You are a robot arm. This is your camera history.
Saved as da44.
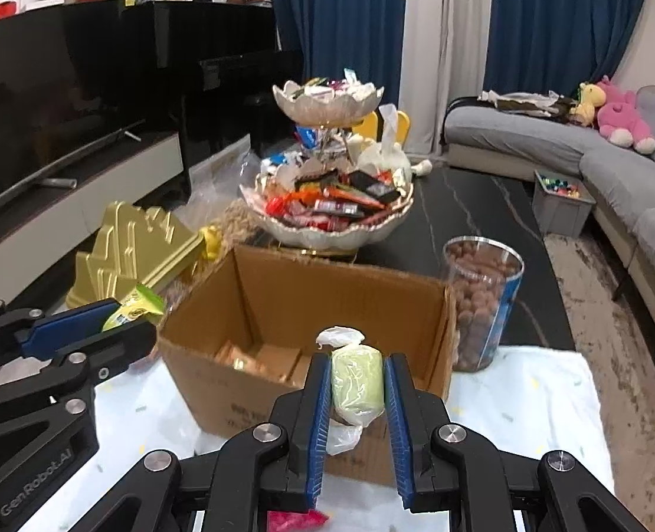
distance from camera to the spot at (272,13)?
Around 228.2 cm
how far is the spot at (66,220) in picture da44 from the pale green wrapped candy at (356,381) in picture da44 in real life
Around 140.6 cm
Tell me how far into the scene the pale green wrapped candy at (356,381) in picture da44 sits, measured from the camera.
Around 11.3 cm
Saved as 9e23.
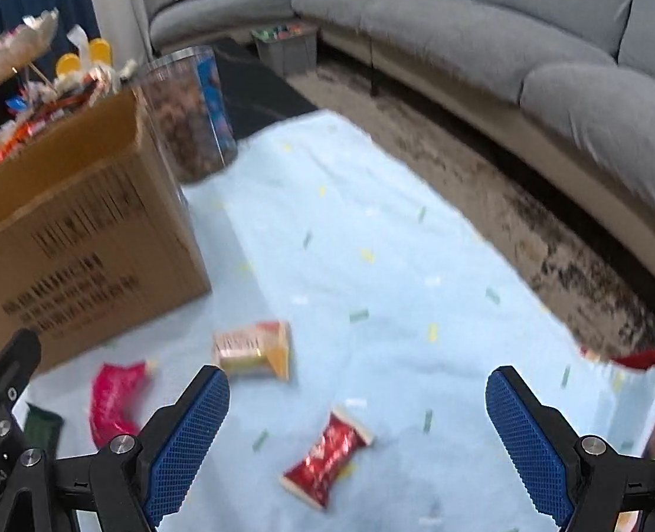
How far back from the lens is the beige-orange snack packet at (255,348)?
Around 23.4 cm
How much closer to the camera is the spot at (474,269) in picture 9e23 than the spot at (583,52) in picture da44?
144.3 cm
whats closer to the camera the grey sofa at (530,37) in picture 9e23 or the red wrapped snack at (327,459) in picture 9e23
The red wrapped snack
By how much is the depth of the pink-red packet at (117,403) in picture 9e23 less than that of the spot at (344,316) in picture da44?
16.2 cm
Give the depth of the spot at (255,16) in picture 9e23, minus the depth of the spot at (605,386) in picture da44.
72.7 cm
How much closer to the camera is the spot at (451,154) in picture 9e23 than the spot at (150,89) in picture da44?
51.7 cm
